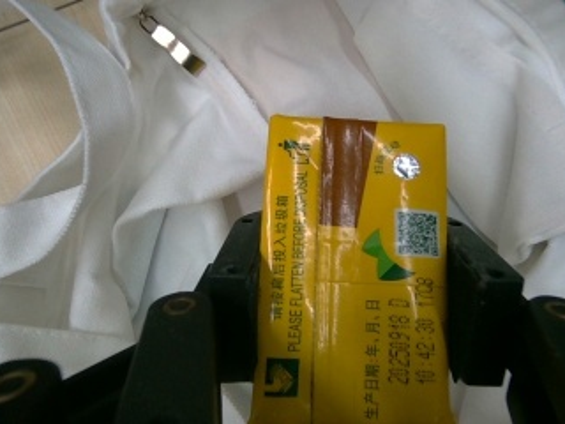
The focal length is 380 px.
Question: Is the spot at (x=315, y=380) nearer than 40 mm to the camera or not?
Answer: nope

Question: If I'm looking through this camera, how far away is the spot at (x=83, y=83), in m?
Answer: 0.130 m

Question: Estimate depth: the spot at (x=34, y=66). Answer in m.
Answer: 0.199 m

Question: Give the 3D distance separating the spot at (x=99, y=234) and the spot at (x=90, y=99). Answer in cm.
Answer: 5.3 cm

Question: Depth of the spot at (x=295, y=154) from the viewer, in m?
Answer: 0.083 m

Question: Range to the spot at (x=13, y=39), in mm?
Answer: 199 mm

